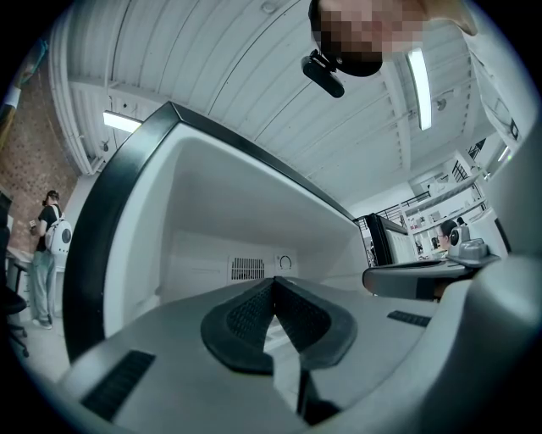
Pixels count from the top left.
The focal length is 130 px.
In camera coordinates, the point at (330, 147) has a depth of 183.5 centimeters.
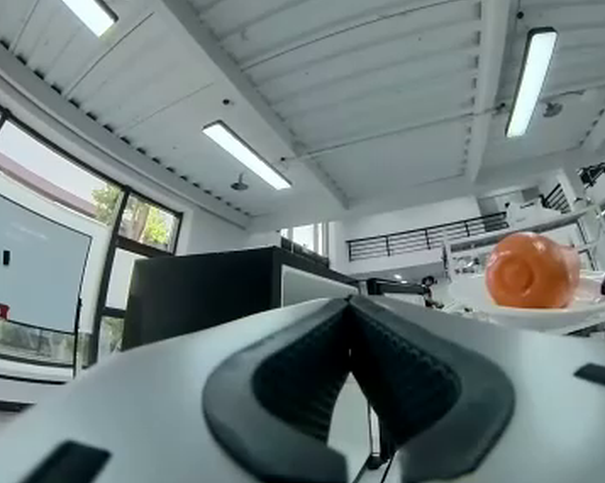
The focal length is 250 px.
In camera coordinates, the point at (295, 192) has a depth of 375.2 centimeters.
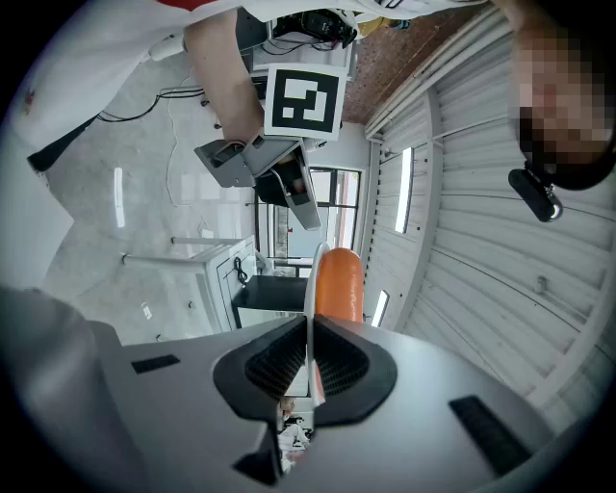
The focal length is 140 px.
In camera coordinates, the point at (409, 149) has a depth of 150.7 centimeters.
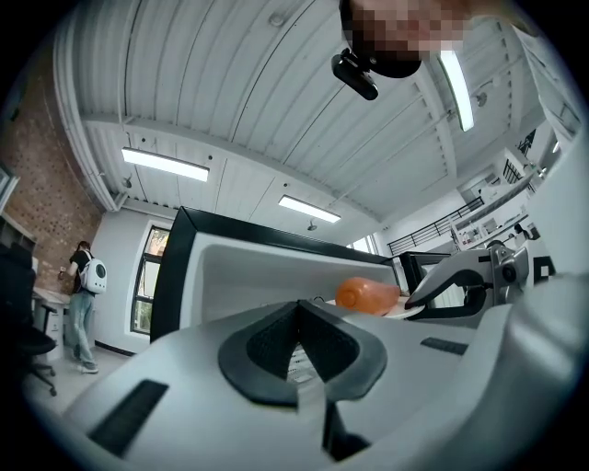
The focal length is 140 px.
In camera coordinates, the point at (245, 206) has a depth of 256.4 centimeters.
